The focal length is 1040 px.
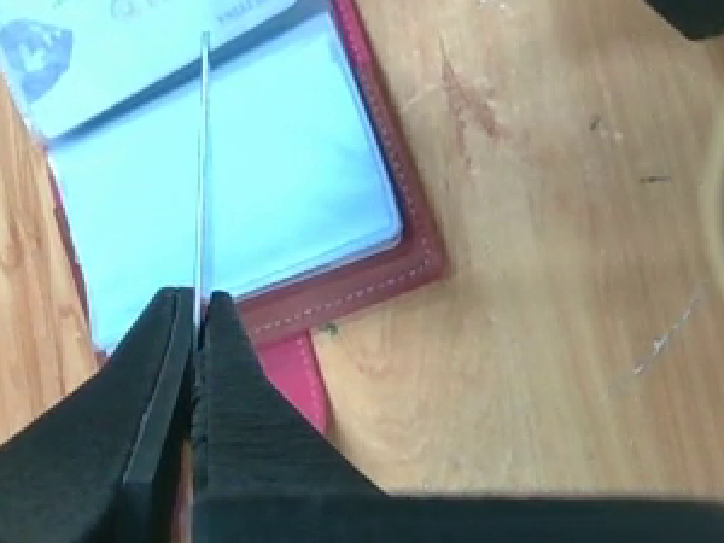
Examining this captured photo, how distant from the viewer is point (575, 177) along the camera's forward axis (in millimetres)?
251

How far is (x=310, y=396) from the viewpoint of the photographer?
0.27 m

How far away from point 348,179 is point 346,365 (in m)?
0.05

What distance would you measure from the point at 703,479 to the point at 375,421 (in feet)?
0.25

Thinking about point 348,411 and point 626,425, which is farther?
point 348,411

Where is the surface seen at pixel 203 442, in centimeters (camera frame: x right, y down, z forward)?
(-1.4, 1.4, 8.9)

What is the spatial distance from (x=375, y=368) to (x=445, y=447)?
26mm

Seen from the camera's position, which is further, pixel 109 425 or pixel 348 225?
pixel 348 225

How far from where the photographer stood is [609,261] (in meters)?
0.25

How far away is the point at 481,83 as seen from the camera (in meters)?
0.26

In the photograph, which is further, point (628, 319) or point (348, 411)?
point (348, 411)

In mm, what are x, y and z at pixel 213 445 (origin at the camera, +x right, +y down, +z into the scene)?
(-13, 15, 89)

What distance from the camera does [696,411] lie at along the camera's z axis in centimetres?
24.2

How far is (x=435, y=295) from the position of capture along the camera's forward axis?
0.26 meters

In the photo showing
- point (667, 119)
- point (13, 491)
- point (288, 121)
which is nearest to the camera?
point (13, 491)

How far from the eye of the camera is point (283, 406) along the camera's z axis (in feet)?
0.33

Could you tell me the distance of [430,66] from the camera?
26.3 centimetres

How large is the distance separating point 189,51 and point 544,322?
114 mm

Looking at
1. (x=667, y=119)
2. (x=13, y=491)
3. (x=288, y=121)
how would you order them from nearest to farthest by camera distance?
1. (x=13, y=491)
2. (x=667, y=119)
3. (x=288, y=121)

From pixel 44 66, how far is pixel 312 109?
8.0 centimetres

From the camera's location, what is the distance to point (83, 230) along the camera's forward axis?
289mm

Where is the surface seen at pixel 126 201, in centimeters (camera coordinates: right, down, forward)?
(-6.6, -1.9, 28.3)

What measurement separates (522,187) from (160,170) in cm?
9.6
